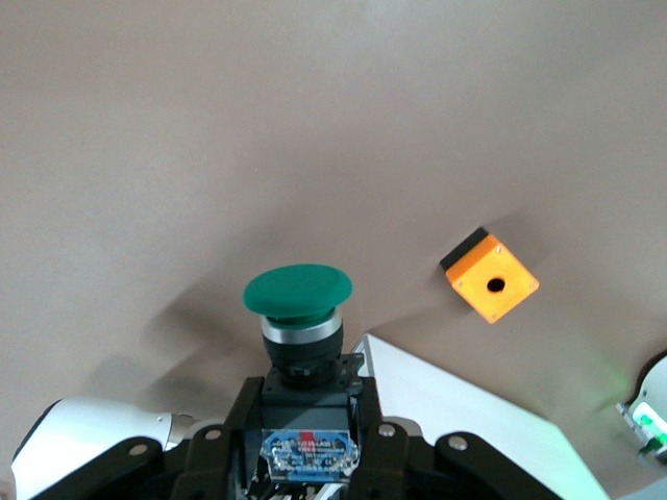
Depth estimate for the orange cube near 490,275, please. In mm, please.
461 mm, roughly.
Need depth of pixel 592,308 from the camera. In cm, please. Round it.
Depth: 55 cm.
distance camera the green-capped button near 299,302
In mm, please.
The depth is 133 mm.
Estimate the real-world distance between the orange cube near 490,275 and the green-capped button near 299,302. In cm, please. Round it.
Straight line: 38 cm.
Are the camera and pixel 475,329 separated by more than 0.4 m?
yes
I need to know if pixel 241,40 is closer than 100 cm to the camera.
yes
